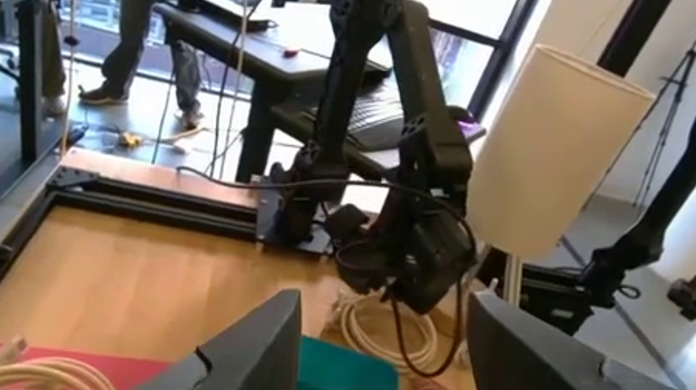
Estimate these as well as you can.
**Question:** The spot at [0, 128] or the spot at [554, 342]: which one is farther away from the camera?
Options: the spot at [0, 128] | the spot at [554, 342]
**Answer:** the spot at [0, 128]

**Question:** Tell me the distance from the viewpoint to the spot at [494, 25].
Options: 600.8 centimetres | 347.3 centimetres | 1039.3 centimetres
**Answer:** 347.3 centimetres

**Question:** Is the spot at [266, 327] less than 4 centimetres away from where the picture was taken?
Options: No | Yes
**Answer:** No

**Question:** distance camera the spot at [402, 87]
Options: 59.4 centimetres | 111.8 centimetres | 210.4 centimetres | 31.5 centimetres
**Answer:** 59.4 centimetres

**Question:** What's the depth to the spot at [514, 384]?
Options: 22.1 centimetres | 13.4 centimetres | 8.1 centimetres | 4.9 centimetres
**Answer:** 8.1 centimetres

